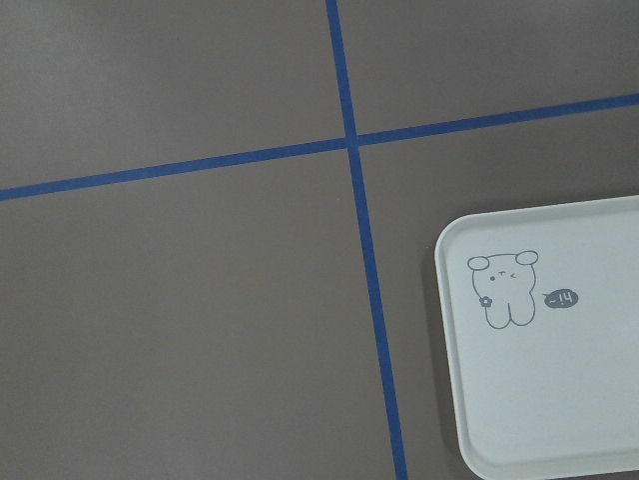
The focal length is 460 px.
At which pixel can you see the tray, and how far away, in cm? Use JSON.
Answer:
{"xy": [559, 351], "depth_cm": 39.1}

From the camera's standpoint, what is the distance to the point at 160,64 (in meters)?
0.42

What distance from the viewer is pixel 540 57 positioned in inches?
16.14

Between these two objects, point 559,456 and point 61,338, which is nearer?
point 559,456

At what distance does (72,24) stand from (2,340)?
29.6 cm

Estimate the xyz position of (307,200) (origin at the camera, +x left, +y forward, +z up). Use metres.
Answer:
(0.012, 0.410, 0.037)

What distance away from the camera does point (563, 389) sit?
0.39 metres

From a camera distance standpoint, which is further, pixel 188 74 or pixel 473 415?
pixel 188 74

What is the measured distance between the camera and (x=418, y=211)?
405 mm

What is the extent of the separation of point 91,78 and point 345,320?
1.048 feet

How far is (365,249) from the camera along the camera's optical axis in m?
0.41

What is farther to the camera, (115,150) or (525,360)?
(115,150)

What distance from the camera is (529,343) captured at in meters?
0.39

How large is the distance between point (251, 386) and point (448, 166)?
257mm

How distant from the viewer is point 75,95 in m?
0.42

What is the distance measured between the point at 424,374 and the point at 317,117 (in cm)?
24.3

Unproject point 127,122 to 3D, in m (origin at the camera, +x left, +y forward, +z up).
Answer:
(0.175, 0.422, 0.109)

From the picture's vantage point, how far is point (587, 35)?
0.41 metres
